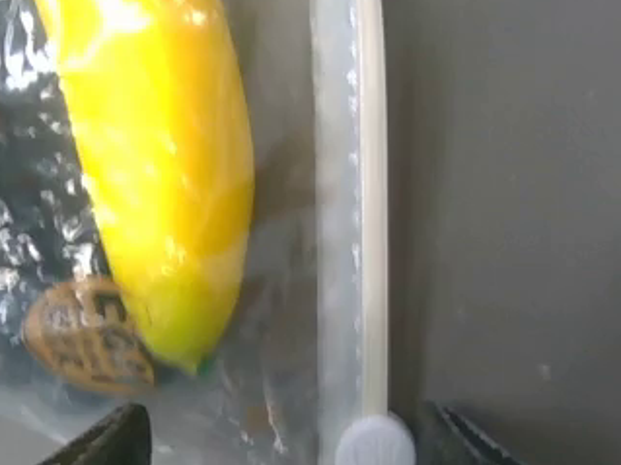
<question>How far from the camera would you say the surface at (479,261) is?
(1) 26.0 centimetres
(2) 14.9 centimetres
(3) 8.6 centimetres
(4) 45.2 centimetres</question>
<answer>(2) 14.9 centimetres</answer>
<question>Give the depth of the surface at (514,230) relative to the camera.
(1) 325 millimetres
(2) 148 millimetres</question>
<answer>(2) 148 millimetres</answer>
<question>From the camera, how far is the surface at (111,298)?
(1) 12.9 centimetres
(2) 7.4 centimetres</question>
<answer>(1) 12.9 centimetres</answer>
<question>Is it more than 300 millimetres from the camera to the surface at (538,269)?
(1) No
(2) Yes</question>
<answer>(1) No</answer>
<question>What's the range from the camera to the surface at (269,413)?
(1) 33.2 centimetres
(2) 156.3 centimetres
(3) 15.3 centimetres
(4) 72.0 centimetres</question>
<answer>(3) 15.3 centimetres</answer>
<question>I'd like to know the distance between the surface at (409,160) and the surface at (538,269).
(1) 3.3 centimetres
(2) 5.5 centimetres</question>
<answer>(1) 3.3 centimetres</answer>
